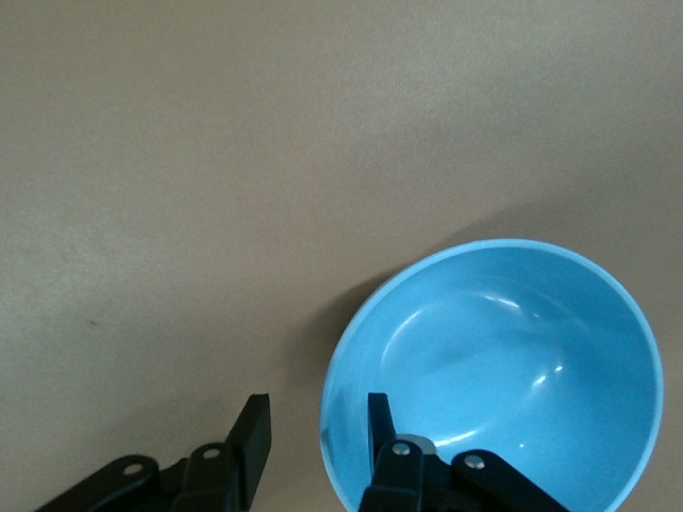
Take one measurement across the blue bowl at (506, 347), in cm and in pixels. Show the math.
Real span: about 13.1 cm
Edges: (327, 374), (662, 376)
Span in pixels = sqrt((662 - 327)^2 + (376 - 374)^2) = 335 px
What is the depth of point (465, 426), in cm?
20.2
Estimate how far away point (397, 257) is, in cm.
20.1
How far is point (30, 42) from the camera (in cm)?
17.5
